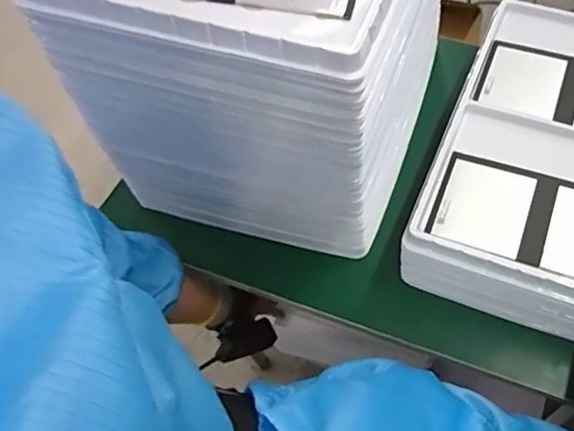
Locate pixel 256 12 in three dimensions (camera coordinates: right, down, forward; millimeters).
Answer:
(-18, -134, 369)

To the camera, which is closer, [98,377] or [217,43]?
[98,377]

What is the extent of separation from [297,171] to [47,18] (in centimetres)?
19.7

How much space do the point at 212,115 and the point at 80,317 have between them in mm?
241

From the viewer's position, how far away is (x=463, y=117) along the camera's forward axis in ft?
1.62

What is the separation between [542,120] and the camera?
47.7cm

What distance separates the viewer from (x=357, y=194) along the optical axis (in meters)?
0.43

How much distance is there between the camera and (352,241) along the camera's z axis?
0.49 metres

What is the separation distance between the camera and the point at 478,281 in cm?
42.9

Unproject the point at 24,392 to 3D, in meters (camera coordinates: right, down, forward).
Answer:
(-0.079, 0.055, 0.180)

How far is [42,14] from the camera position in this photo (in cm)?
40.2

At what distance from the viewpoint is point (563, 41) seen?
52.5cm

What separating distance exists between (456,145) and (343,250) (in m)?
0.14

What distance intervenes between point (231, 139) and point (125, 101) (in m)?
0.09

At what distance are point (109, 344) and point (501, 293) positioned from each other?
33.2 centimetres

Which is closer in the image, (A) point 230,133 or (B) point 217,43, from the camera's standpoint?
(B) point 217,43

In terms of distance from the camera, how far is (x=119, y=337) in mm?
206

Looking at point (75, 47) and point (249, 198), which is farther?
point (249, 198)

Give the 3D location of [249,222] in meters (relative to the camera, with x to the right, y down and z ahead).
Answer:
(-0.034, 0.007, 0.529)

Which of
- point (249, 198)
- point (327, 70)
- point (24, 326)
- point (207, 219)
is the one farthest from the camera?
point (207, 219)

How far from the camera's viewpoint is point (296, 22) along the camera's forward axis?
1.196 feet

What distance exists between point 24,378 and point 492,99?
0.46 meters

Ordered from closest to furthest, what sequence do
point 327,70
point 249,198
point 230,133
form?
point 327,70 < point 230,133 < point 249,198
